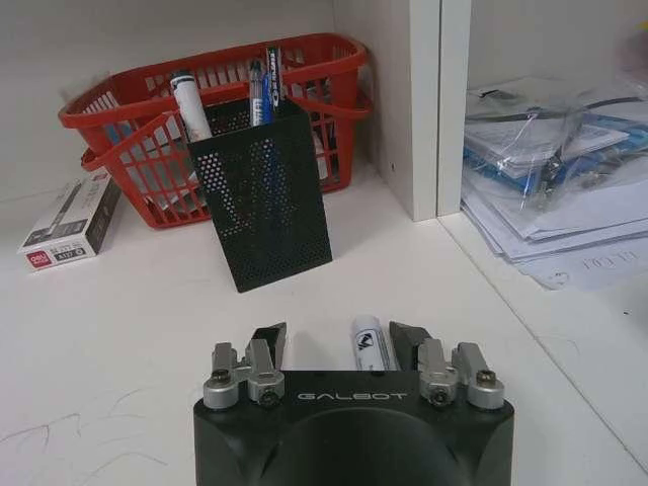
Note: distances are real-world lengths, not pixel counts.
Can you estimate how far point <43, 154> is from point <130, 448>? 16.2 in
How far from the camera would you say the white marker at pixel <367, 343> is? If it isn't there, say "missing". 8.2 in
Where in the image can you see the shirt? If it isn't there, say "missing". missing
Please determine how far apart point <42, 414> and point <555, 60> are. 25.0 in
